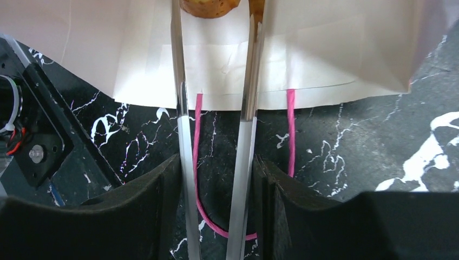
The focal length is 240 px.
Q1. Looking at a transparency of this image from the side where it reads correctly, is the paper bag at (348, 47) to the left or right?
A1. right

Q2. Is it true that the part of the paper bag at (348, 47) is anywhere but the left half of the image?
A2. yes

